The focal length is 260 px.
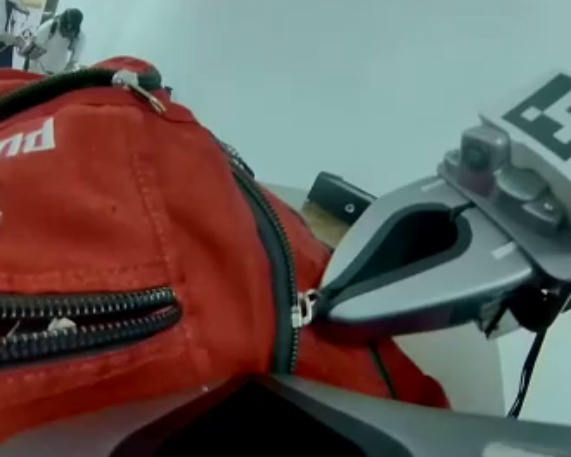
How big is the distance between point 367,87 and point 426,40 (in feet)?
0.79

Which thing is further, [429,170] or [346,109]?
[346,109]

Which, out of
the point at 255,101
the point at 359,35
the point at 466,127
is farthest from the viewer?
the point at 255,101

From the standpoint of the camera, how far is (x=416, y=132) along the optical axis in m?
0.75

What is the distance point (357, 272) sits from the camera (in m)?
0.14

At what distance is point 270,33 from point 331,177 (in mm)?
844

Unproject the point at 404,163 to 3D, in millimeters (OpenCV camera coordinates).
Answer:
(360, -198, 775)

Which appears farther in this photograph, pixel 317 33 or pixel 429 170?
pixel 317 33

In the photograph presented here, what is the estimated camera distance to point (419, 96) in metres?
0.73

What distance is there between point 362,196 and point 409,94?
410 mm

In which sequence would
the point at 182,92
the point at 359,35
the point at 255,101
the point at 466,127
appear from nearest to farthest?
the point at 466,127 → the point at 359,35 → the point at 255,101 → the point at 182,92

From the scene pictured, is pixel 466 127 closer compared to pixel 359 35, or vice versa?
pixel 466 127

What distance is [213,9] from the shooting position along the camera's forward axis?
126.4cm

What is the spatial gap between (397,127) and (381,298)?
2.647ft

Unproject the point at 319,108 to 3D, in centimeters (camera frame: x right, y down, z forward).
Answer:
(13.1, -44.1, 93.5)

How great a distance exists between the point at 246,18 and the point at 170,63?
720 millimetres

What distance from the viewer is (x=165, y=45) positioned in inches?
62.05

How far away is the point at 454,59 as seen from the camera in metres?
0.66

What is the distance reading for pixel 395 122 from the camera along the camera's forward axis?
784mm

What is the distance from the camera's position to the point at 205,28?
4.288 feet

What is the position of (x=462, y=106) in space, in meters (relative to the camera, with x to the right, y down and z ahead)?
(0.510, -0.348, 0.665)

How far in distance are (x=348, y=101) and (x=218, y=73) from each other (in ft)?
2.51

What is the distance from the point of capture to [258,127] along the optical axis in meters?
1.10
